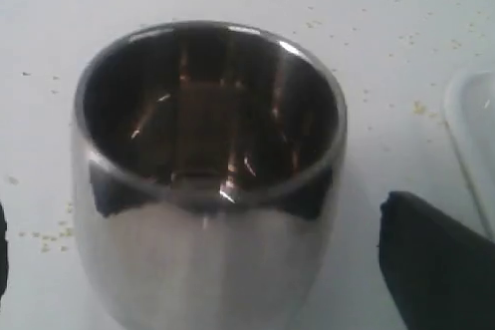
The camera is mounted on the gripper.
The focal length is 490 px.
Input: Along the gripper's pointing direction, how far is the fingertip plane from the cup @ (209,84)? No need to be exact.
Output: 6 cm
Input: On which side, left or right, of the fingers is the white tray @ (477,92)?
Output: Right
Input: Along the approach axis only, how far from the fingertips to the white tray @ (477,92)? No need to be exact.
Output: 11 cm
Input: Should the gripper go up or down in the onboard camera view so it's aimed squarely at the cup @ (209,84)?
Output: Up
